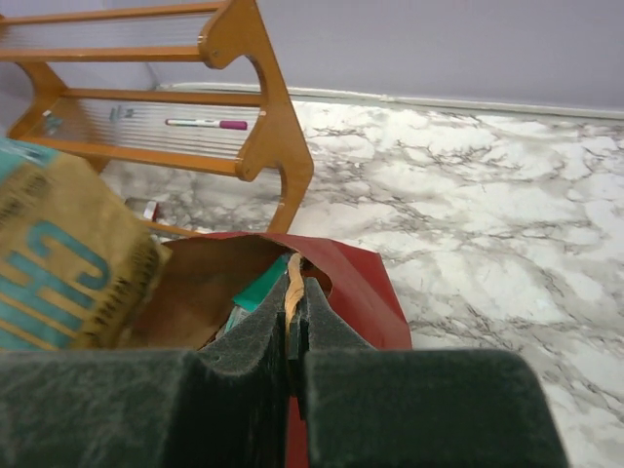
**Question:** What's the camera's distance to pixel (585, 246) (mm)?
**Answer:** 478 mm

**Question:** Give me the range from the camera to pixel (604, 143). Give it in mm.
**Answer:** 551 mm

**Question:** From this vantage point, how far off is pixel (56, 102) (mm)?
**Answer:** 695 mm

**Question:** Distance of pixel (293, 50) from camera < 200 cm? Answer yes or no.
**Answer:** yes

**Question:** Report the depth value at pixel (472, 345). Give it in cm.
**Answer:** 45.0 cm

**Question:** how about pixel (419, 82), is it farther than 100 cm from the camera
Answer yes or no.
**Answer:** no

